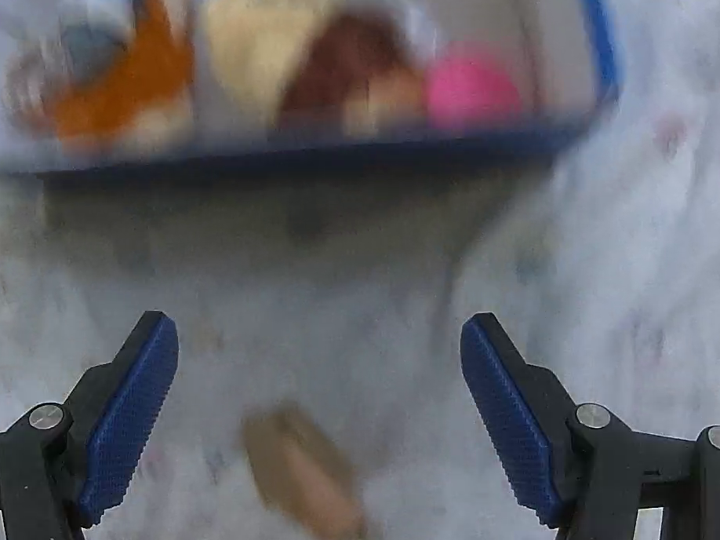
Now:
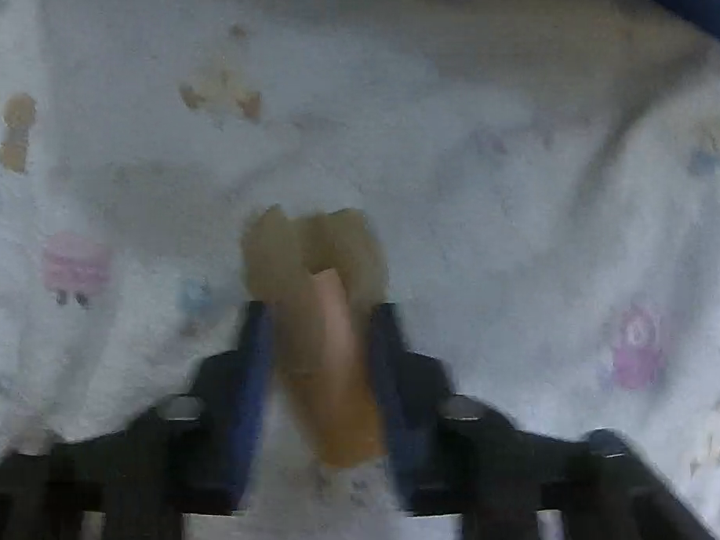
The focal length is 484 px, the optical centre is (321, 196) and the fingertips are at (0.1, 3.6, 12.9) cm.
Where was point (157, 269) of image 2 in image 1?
[190, 448]
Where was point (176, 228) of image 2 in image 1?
[195, 423]
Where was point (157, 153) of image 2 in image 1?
[175, 382]
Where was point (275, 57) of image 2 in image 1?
[225, 309]
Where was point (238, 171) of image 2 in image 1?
[221, 383]
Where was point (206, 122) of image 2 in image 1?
[197, 358]
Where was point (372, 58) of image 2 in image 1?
[280, 294]
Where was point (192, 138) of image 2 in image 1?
[191, 369]
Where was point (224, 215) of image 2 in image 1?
[220, 410]
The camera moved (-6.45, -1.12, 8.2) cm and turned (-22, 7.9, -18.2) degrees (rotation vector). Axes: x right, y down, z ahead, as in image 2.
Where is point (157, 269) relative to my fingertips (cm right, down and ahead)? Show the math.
In image 1: (190, 448)
Lens distortion: too large to triangulate
Estimated depth ≈ 13.4 cm
Right of the camera ≈ -4.8 cm
Down from the camera ≈ 2.1 cm
From the fingertips = (right, down, depth) - fingertips = (-4.8, 2.1, 13.4) - (0.1, 3.6, 12.9) = (-4.9, -1.5, 0.5) cm
Between the fingers? maybe
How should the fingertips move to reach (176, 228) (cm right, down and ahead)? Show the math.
In image 1: (195, 423)
Lens distortion: too large to triangulate
Estimated depth ≈ 13.5 cm
Right of the camera ≈ -4.2 cm
Down from the camera ≈ 0.9 cm
From the fingertips = (right, down, depth) - fingertips = (-4.2, 0.9, 13.5) - (0.1, 3.6, 12.9) = (-4.3, -2.7, 0.6) cm
Between the fingers? no
